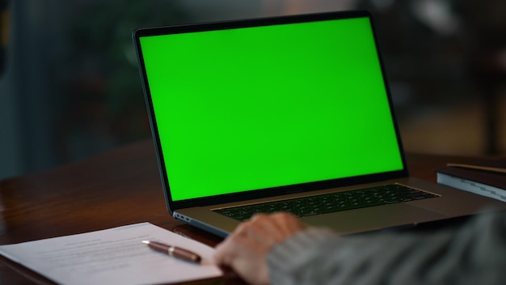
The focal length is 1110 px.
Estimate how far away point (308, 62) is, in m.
1.63
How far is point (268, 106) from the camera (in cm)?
159.1
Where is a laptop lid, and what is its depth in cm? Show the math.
Position in the image: (267, 106)
Edge pixels: (148, 106), (390, 108)
Size in pixels = √((390 - 148)² + (108 - 106)²) = 242 px
Physical size ≈ 34.8 cm
Depth = focal length × physical size / size in pixels = 1110 × 34.8 / 242 = 159.6 cm
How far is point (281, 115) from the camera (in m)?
1.60
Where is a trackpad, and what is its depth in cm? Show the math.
Position in the image: (373, 218)
Edge pixels: (303, 221), (445, 216)
Size in pixels = √((445 - 303)² + (221 - 216)²) = 142 px
Physical size ≈ 17.9 cm
Depth = focal length × physical size / size in pixels = 1110 × 17.9 / 142 = 139.9 cm
